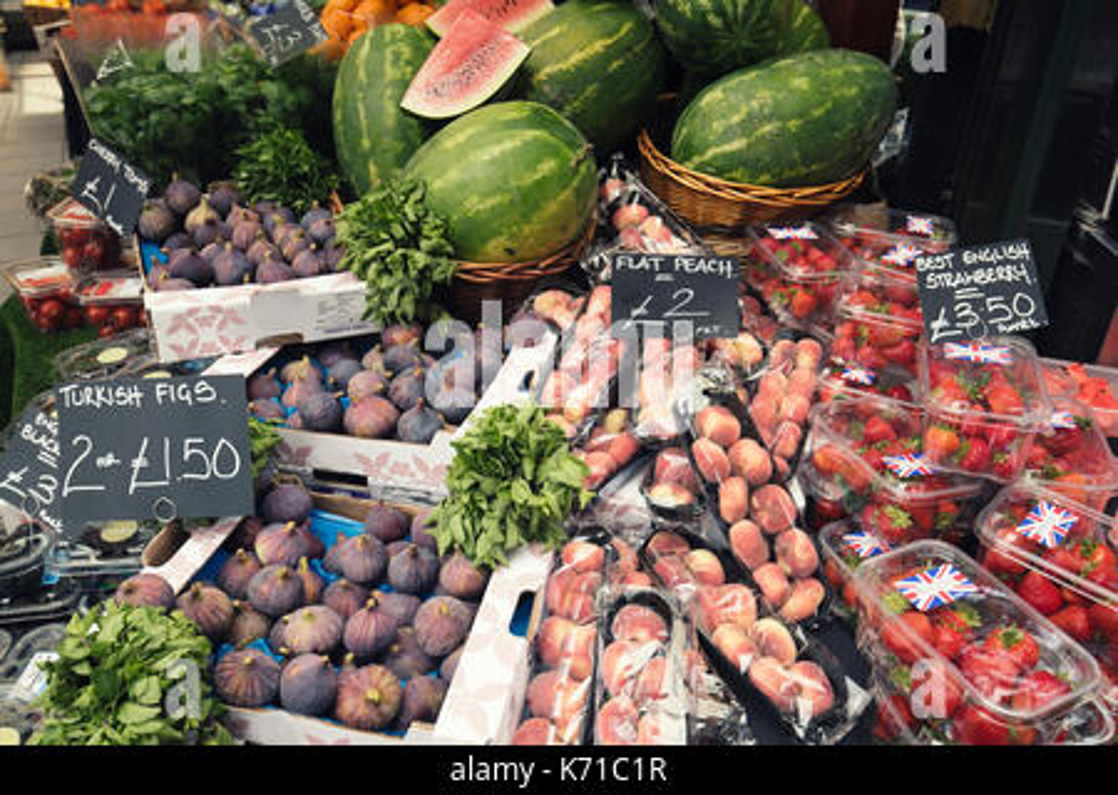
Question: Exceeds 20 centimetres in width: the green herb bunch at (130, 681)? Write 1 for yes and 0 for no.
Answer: 0

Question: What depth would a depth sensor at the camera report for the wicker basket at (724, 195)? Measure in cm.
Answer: 155.3

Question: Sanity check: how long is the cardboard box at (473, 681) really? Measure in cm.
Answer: 34.8

